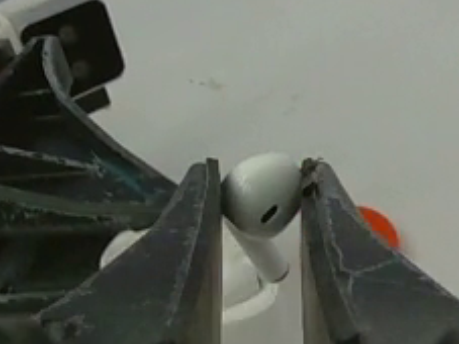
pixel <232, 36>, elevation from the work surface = 0.0 cm
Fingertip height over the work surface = 21.7 cm
